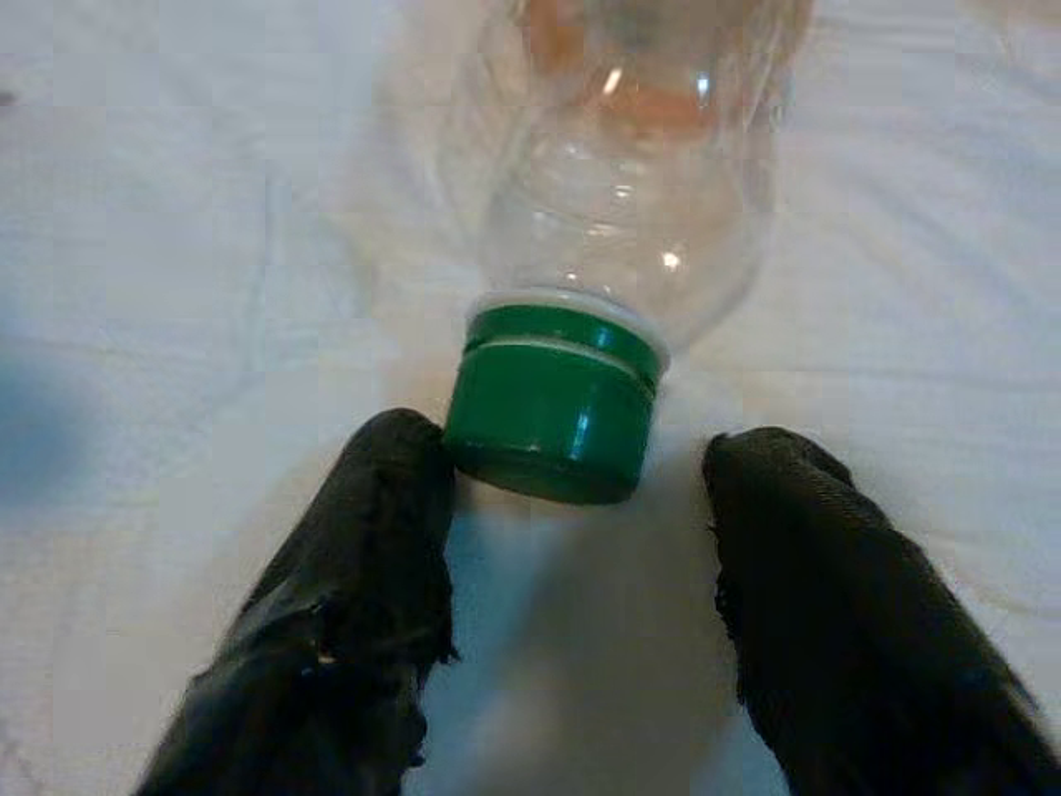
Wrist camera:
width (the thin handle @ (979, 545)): no thin handle in view
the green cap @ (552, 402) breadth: 3.0 centimeters
